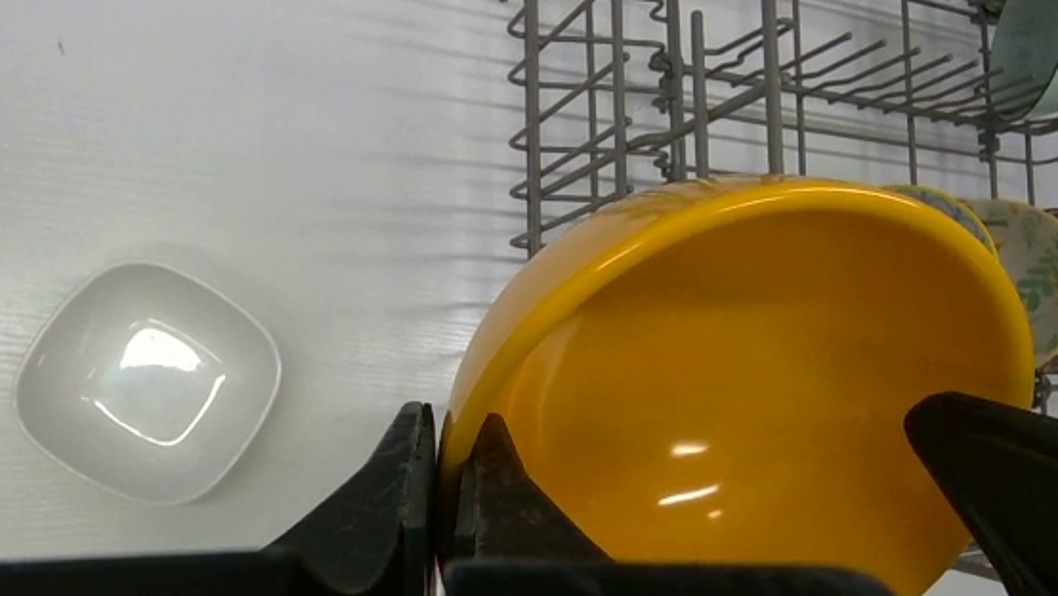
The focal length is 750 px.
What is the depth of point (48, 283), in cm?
36.9
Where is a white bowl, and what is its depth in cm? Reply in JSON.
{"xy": [148, 383], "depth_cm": 37.6}
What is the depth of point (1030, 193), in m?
0.60
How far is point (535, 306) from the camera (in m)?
0.11
